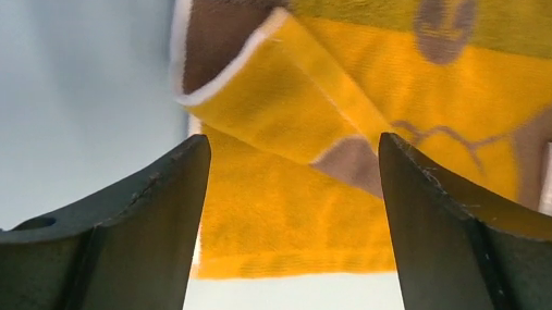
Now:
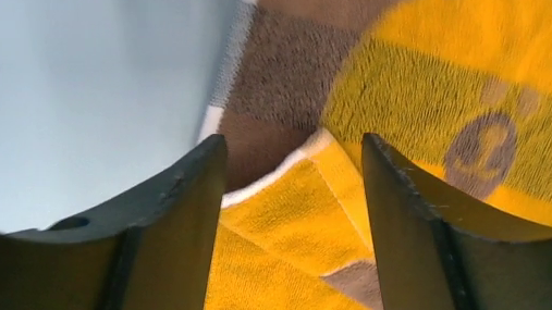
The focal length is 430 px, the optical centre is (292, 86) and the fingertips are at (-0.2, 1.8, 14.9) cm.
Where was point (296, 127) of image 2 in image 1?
[268, 7]
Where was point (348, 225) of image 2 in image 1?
[326, 102]
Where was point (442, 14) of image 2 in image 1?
out of view
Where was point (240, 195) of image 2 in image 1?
[212, 86]
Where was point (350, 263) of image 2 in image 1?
[337, 142]
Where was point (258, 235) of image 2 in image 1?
[239, 129]
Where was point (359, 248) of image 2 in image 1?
[344, 125]
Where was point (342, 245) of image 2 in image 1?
[325, 124]
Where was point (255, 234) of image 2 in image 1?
[236, 128]
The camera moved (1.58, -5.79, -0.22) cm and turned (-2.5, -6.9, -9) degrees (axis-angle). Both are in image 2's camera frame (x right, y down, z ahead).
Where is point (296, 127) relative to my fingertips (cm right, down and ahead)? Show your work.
Match in image 1: (268, 7)
Lens distortion: small
With the camera's turn undone = (268, 7) rotated by (2.5, 6.9, 9) degrees = (334, -11)
Shift in y = -11 - 127 = -138 px
Pixels from centre = -11 - 86 = -97 px
Depth = (focal length × move down - pixels from centre × move ahead) / shift = (430 × (-5.79) - (-97) × (-0.22)) / (-138) = (-2489.7 - 21.34) / (-138) = -2511.04 / (-138) = 18.2 cm
Right of the camera = (x - centre x) × depth / focal length = (296 - 292) × 18.2 / 430 = 0.2 cm
Down from the camera = (y - centre y) × depth / focal length = (127 - 86) × 18.2 / 430 = 1.7 cm
From the fingertips = (right, down, depth) - fingertips = (0.2, 1.7, 18.2) - (-0.2, 1.8, 14.9) = (0.4, -0.1, 3.3) cm
Would the fingertips close on that exact spot? no
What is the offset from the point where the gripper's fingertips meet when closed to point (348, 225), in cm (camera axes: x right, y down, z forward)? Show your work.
Match in image 1: (326, 102)
Lens distortion: small
With the camera's turn undone = (326, 102) rotated by (2.5, 6.9, 9) degrees = (377, 93)
Shift in y = 93 - 225 = -132 px
Pixels from centre = 93 - 86 = 7 px
Depth = (focal length × move down - pixels from centre × move ahead) / shift = (430 × (-5.79) - 7 × (-0.22)) / (-132) = (-2489.7 - (-1.54)) / (-132) = -2488.16 / (-132) = 18.8 cm
Right of the camera = (x - centre x) × depth / focal length = (348 - 292) × 18.8 / 430 = 2.4 cm
Down from the camera = (y - centre y) × depth / focal length = (225 - 86) × 18.8 / 430 = 6.1 cm
From the fingertips = (right, down, depth) - fingertips = (2.4, 6.1, 18.8) - (-0.2, 1.8, 14.9) = (2.6, 4.3, 3.9) cm
Would the fingertips close on that exact spot? no
